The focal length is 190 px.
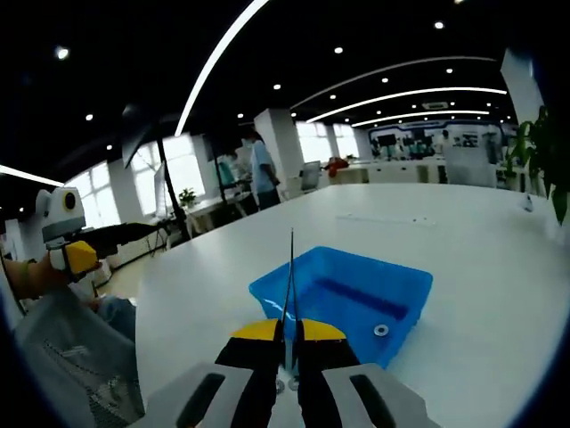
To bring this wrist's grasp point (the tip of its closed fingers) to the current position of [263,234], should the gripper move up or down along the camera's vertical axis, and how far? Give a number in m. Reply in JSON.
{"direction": "up", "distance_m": 0.045}

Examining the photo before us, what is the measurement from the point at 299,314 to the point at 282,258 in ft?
0.561

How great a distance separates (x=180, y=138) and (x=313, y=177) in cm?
354.2

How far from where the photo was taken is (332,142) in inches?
207.32

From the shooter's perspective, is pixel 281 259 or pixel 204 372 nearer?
pixel 204 372

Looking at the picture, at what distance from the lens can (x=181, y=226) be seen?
84.6 centimetres

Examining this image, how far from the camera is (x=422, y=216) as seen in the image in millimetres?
396

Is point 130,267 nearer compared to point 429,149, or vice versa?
point 130,267

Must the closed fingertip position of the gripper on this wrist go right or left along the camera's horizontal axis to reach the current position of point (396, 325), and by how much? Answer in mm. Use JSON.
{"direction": "right", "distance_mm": 109}

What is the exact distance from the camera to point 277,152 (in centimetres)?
393.2

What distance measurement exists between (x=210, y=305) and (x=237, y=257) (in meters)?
0.172

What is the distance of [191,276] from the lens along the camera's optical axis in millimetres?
374

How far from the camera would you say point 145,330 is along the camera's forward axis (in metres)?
0.208

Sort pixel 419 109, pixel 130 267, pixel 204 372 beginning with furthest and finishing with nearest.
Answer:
pixel 419 109
pixel 130 267
pixel 204 372

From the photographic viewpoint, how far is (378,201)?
0.611m

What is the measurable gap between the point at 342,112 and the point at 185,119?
4.307 m

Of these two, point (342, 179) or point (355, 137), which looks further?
point (355, 137)

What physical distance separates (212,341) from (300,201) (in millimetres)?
797

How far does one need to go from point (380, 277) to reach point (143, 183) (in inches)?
186.67

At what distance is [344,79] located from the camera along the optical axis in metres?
2.826

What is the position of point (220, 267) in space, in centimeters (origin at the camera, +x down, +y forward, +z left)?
(8.6, 39.1, 14.8)

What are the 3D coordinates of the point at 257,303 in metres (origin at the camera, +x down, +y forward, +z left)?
(0.106, 0.251, 0.043)

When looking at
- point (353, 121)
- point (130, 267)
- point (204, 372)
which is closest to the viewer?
point (204, 372)

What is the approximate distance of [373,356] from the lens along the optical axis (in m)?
0.129

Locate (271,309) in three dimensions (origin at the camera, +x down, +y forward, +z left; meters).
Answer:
(0.084, 0.183, 0.017)

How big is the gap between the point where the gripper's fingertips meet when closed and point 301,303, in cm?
11.0

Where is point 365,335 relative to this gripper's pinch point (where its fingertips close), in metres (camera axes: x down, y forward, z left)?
(0.045, 0.030, -0.074)
